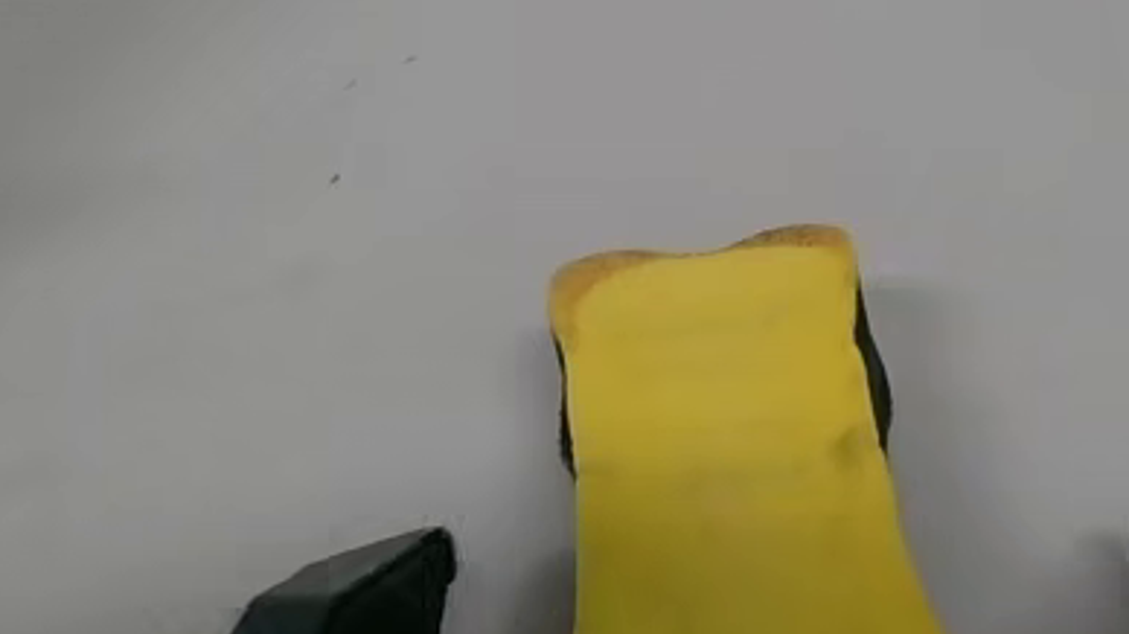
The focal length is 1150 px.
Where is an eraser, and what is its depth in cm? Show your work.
Location: (749, 571)
Opposite edges: (573, 604), (911, 561)
Apparent size = sqrt((911 - 573)^2 + (604 - 561)^2) = 341 px
Actual size ≈ 2.8 cm
Depth = focal length * actual size / apparent size = 1150 * 2.8 / 341 = 9.4 cm
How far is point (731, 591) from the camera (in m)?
0.10
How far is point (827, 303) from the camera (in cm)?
11.1
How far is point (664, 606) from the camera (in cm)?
9.5
